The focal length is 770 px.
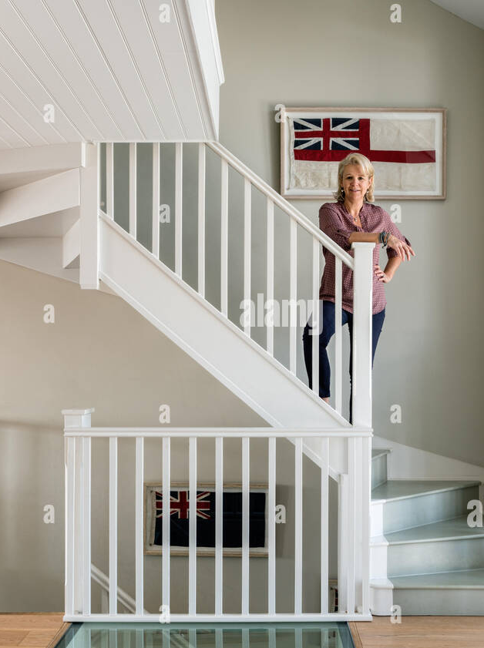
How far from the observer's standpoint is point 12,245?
15.8 feet

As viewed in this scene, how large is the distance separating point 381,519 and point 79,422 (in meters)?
1.54

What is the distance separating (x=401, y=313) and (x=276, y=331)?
0.77 meters

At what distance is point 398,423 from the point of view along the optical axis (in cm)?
462

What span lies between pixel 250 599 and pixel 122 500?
101 cm

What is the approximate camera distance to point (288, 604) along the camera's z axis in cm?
458

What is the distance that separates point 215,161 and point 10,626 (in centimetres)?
281

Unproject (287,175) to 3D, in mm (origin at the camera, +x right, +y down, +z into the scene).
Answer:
(281, -900, 4678)

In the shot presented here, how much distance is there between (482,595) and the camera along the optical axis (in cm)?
335

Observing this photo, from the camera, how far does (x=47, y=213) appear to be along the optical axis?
3843 mm

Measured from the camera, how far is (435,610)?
336 centimetres

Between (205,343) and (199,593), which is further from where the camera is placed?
(199,593)

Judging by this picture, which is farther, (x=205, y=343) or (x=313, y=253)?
(x=313, y=253)

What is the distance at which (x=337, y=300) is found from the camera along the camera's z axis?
11.4 ft

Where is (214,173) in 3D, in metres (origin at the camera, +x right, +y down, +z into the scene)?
(-0.16, -0.91, 4.73)

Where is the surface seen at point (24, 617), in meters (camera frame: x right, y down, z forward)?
(-0.97, 1.31, 3.44)

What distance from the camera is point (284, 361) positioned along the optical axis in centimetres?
466

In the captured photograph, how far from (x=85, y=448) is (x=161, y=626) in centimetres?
83

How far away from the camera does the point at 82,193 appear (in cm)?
362

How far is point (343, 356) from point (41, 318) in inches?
83.4
